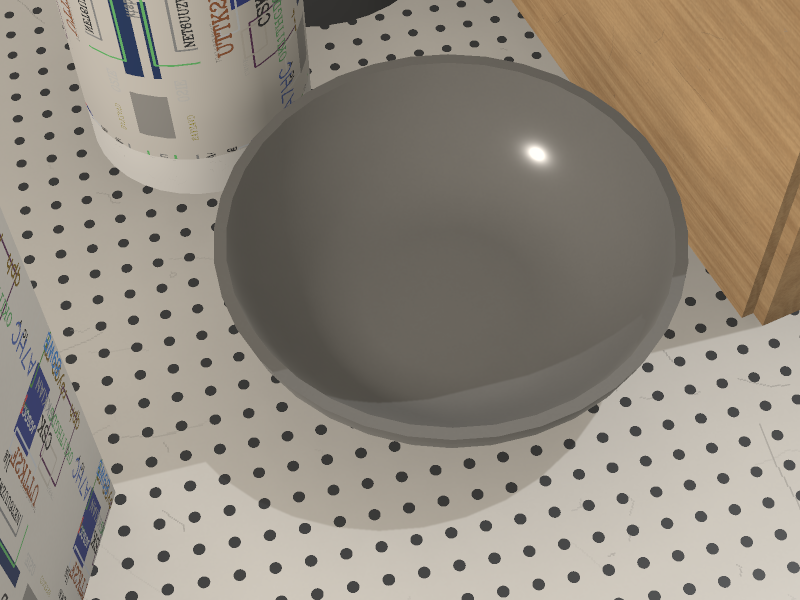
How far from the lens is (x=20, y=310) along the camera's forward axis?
0.263 metres

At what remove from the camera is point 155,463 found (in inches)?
13.62

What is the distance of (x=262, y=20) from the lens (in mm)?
350

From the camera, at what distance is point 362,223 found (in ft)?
1.242

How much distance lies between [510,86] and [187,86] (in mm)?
84

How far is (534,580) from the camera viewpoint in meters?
0.328

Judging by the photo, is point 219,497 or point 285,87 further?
point 285,87

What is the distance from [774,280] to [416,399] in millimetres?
93

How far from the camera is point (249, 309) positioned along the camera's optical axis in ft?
1.118

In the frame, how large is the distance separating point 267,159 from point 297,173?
0.012 metres

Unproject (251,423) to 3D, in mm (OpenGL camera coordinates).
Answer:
(-37, -30, -352)

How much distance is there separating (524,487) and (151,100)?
0.134 m

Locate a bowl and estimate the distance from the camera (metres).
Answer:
[450, 249], 0.375 metres

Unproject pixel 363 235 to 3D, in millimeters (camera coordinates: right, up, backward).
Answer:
(-10, 17, -378)

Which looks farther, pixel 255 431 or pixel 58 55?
pixel 58 55

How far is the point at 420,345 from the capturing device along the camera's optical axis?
1.177 ft

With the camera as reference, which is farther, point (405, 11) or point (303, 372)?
point (405, 11)

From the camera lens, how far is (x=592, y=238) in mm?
368
